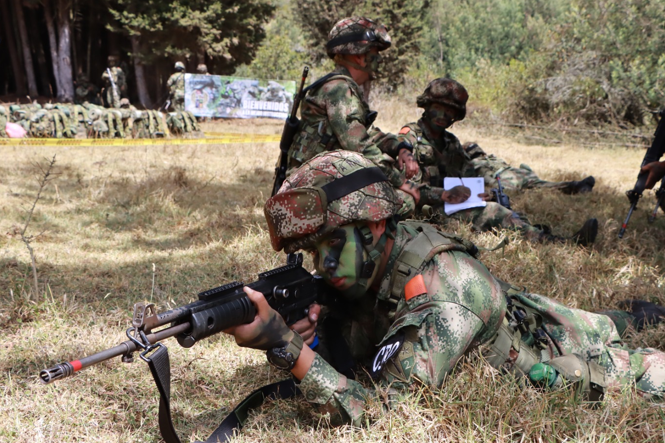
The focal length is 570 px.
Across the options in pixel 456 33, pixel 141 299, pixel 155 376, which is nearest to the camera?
pixel 155 376

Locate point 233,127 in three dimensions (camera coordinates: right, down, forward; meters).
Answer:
(-3.09, -2.93, 18.06)

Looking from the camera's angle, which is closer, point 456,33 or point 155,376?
point 155,376

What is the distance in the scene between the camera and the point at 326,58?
25.5 metres

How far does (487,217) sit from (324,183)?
3.78 m

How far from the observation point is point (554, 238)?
17.5 ft

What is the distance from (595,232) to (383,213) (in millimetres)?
3449

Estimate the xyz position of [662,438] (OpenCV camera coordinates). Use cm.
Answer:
(131, 86, 222)

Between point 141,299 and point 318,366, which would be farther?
point 141,299

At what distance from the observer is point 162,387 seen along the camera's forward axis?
77.9 inches

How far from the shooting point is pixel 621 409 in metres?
2.36

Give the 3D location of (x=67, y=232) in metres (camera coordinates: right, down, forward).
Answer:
(-2.67, 0.11, 5.89)

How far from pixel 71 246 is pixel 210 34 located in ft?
56.1

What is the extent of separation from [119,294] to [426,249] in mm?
2574

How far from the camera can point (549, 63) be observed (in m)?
18.4

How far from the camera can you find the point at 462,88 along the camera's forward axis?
5.92m

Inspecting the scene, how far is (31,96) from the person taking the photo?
77.0 ft

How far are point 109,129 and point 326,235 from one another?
12589 mm

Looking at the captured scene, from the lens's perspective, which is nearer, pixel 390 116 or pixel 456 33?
pixel 390 116

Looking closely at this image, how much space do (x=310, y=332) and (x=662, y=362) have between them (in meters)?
1.69

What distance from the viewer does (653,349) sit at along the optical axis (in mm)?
2934

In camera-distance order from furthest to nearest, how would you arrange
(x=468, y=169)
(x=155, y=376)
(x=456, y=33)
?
(x=456, y=33), (x=468, y=169), (x=155, y=376)

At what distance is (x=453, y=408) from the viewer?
2.34 metres
